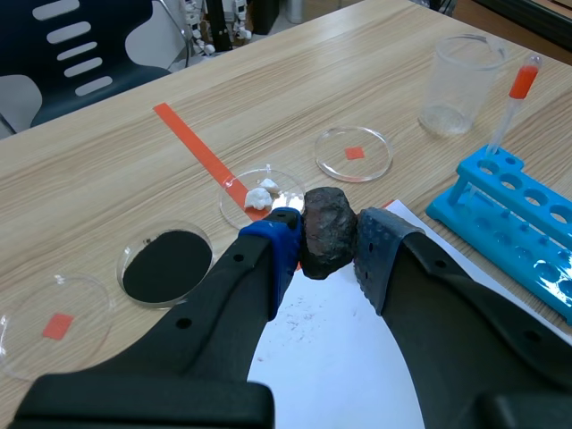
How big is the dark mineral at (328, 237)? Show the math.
True size ~ 3.8 cm
Opposite edges: (326, 276), (332, 188)
Size in the image = sqrt((332 - 326)**2 + (276 - 188)**2) = 88 px
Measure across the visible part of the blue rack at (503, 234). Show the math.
True size ~ 7.5 cm
Opposite edges: (499, 265), (555, 193)
Size in the image = sqrt((555 - 499)**2 + (265 - 193)**2) = 91 px
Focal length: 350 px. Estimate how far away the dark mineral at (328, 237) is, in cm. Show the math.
Distance from the camera = focal length * true size / size in the image = 350 * 3.8 / 88 = 15.1 cm
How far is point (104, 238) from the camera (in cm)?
34.5
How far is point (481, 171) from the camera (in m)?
0.294
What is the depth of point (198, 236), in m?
0.342
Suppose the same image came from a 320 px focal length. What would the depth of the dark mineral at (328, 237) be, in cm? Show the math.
Distance from the camera = focal length * true size / size in the image = 320 * 3.8 / 88 = 13.8 cm
